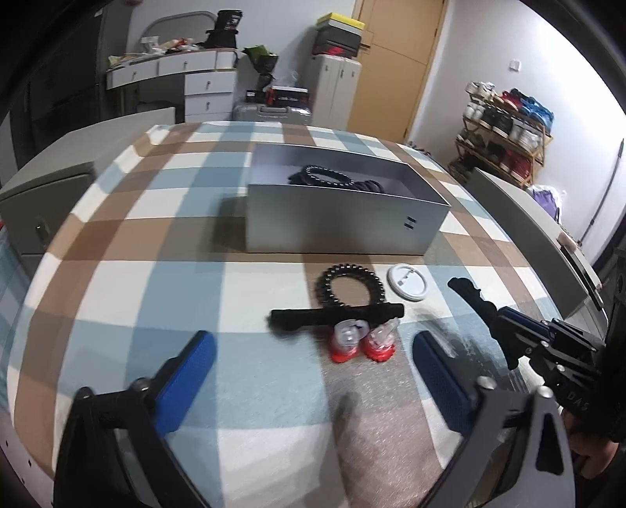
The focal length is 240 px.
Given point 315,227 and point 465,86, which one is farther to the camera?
point 465,86

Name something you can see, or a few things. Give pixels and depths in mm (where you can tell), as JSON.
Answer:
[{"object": "bead bracelet", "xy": [327, 176]}, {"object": "coil hair tie", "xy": [350, 287]}, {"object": "round badge", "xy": [407, 281], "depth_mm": 204}, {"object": "open box", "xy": [336, 226], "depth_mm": 192}, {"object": "hair band", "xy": [336, 316]}]

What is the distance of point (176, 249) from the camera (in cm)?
18.5

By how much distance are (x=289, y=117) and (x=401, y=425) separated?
1.503 meters

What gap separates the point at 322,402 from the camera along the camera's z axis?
12.5 cm

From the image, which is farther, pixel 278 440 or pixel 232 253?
pixel 232 253

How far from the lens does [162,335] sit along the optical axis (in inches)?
5.20

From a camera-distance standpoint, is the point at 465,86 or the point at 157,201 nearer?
the point at 157,201

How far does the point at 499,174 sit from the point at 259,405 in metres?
1.771

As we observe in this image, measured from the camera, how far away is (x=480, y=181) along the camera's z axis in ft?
1.542

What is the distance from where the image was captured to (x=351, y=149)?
1.490ft

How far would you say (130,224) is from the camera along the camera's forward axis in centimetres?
19.5

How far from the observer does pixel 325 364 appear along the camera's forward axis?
14.3 cm

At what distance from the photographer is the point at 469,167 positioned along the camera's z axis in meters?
1.382

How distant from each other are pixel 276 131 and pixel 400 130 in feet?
7.362

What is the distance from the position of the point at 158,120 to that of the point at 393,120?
232.5 centimetres

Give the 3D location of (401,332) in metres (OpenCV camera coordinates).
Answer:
(0.066, 0.049, 0.169)

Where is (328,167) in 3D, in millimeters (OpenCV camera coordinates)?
(17, -109, 248)
